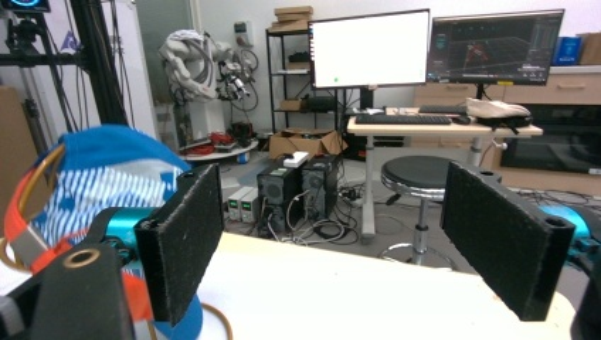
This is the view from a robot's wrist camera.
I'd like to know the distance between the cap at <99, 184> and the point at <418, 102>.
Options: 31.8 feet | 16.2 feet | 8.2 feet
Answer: 8.2 feet
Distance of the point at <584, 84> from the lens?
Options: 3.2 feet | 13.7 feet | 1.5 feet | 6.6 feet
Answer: 6.6 feet
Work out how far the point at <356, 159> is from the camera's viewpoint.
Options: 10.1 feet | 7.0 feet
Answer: 10.1 feet
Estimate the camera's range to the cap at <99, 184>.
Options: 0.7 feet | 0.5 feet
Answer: 0.7 feet
